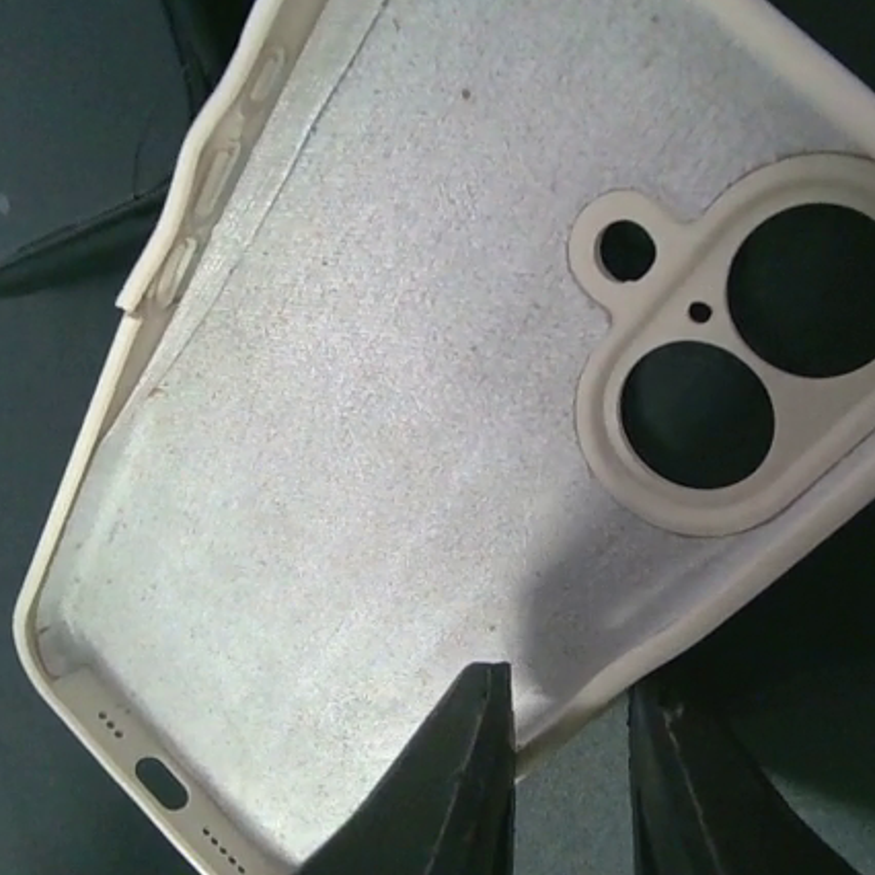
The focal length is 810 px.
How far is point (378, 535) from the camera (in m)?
0.102
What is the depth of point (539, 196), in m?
0.083
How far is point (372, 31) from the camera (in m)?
0.085
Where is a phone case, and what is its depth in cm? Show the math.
Position in the image: (487, 163)
Opposite edges: (208, 105), (690, 645)
Size in pixels = sqrt((690 - 208)**2 + (645 - 105)**2) = 724 px
True size ~ 7.9 cm
Distance = focal length * true size / size in pixels = 810 * 7.9 / 724 = 8.8 cm
